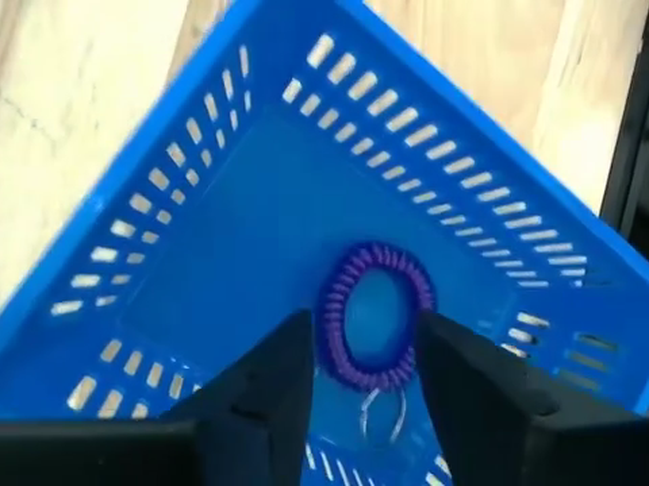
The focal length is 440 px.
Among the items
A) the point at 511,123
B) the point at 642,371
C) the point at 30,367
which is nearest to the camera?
the point at 30,367

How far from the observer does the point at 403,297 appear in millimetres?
158

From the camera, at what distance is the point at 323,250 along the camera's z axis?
0.493 feet

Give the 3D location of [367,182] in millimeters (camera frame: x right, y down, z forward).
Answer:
(15, -21, 153)

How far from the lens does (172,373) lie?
132 mm

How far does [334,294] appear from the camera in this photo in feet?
0.476

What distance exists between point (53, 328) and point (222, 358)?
5.6 cm

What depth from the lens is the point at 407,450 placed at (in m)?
0.159

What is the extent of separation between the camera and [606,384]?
0.435ft

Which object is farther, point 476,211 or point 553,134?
point 553,134

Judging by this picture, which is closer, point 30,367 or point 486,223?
point 30,367

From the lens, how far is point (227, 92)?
0.339ft

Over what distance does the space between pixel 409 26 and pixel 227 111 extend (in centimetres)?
8.5

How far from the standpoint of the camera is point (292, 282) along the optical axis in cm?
14.7

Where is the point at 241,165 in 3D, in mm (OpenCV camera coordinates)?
(-27, -25, 142)

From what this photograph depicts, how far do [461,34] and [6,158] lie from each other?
0.521ft

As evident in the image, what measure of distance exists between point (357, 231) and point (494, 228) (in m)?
0.046
